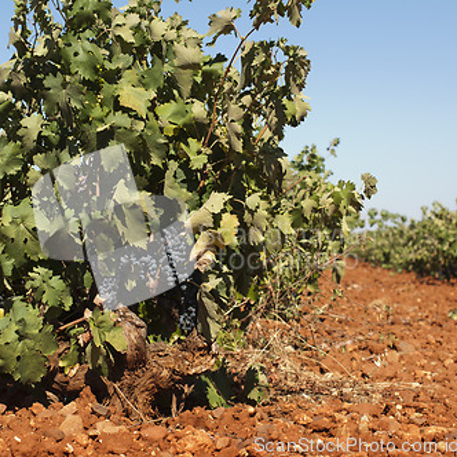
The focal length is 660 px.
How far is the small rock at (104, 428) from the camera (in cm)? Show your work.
Opposite edges: (88, 431), (125, 428)
Actual span ≈ 18.7 cm
Span in the image = √((125 − 88)² + (431 − 428)²) = 37 px
Distance from the camera = focal length × actual span / span in the image = 660 × 18.7 / 37 = 333.6 cm
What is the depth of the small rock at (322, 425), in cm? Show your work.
Opposite edges: (308, 425), (332, 425)
Actual span ≈ 11.9 cm
Span in the image = 332 − 308 = 24 px
Distance from the camera = focal length × actual span / span in the image = 660 × 11.9 / 24 = 327.2 cm
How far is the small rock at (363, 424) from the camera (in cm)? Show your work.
Opposite edges: (363, 414), (363, 433)
Actual span ≈ 9.6 cm
Span in the image = 433 − 414 = 19 px
Distance from the camera = focal length × actual span / span in the image = 660 × 9.6 / 19 = 333.5 cm
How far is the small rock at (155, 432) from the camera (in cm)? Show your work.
Opposite edges: (140, 434), (168, 432)
Actual span ≈ 13.6 cm
Span in the image = √((168 − 140)² + (434 − 432)²) = 28 px
Distance from the camera = focal length × actual span / span in the image = 660 × 13.6 / 28 = 320.6 cm
